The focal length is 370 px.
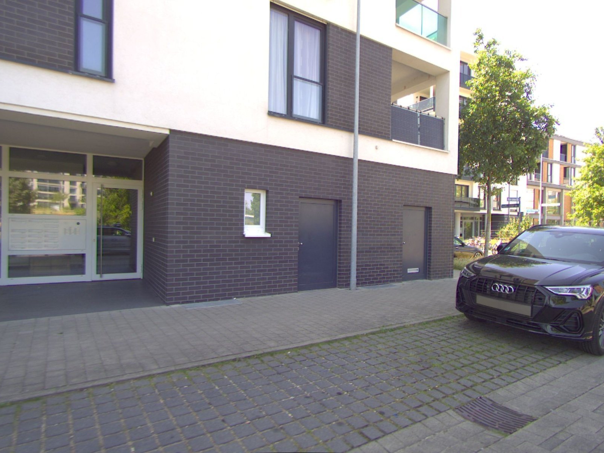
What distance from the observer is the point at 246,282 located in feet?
24.2

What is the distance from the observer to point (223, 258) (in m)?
7.10

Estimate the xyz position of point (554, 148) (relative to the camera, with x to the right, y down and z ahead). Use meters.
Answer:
(31.88, -9.49, 47.08)

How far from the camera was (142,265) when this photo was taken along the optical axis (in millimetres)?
9146

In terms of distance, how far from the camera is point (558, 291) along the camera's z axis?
15.2 feet

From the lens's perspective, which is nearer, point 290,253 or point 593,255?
point 593,255

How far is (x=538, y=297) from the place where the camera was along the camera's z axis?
4.63 meters

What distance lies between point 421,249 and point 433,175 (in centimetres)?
205

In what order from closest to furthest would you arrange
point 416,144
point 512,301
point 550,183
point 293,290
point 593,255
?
1. point 512,301
2. point 593,255
3. point 293,290
4. point 416,144
5. point 550,183

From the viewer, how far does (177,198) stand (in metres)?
6.61

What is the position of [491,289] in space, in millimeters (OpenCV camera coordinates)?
(2642, 849, 5194)

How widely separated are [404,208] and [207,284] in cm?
580

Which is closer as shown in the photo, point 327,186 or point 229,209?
point 229,209

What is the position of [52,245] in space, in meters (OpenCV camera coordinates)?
(-5.76, 0.42, 8.55)

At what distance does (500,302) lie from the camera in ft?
16.3

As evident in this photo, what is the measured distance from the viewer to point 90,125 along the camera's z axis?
20.6 ft

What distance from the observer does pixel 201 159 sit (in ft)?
22.4

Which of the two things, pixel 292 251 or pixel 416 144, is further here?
pixel 416 144

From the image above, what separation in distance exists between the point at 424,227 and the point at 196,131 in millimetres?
6851

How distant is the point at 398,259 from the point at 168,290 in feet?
19.5

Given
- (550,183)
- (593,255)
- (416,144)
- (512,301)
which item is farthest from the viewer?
(550,183)

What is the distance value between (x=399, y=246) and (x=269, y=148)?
14.7 feet

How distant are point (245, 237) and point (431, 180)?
19.3 ft
